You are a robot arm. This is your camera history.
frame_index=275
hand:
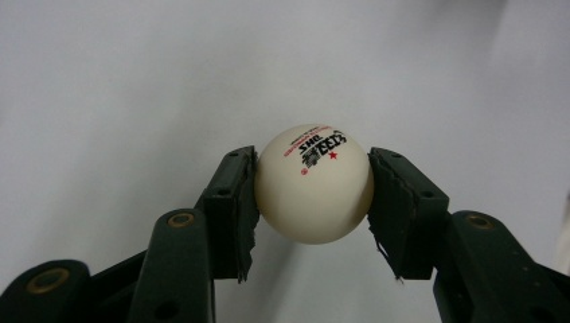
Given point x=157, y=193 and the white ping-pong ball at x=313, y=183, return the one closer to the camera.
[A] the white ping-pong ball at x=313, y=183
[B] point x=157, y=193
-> A
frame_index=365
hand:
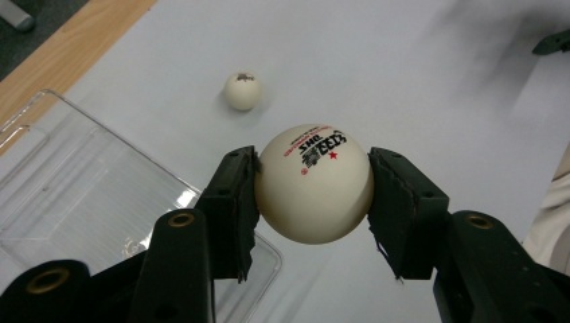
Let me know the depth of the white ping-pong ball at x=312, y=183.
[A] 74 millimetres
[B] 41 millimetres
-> A
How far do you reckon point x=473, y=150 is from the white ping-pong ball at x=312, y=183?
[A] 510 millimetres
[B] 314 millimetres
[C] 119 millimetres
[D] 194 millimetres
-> B
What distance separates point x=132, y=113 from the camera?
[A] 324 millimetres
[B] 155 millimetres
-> A
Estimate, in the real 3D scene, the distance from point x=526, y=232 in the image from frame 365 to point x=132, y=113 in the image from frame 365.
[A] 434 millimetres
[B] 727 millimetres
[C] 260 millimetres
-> A
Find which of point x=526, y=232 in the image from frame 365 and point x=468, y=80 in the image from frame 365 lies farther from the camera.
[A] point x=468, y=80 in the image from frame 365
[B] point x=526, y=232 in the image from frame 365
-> A
